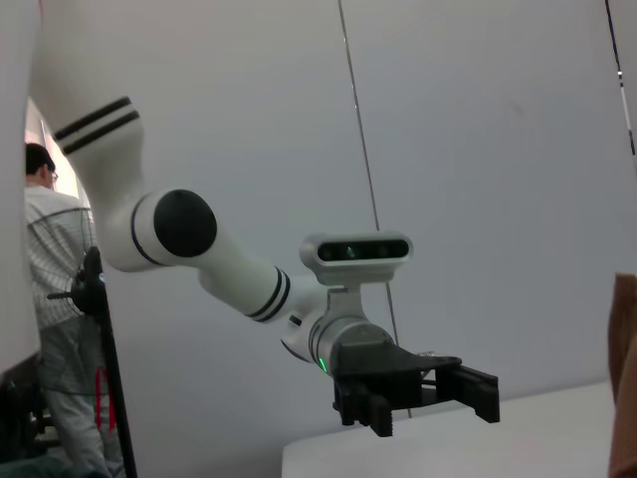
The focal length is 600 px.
The camera is separated from point (384, 241) by five hundred eighteen millimetres.
Measured point to point, point (496, 157) and point (447, 212) are one hundred five millimetres apart.
From the viewpoint of this photo, point (360, 189) is eight hundred eighty-seven millimetres away.
From the lens, point (594, 166) is about eight hundred seventy-five millimetres away.
From where the picture was taken, point (496, 157) is about eight hundred eighty-two millimetres away.
Judging by eye, point (447, 212) is eight hundred eighty-eight millimetres from the camera.
The distance from the camera to point (105, 35) comes out to eight hundred eighty-one millimetres.
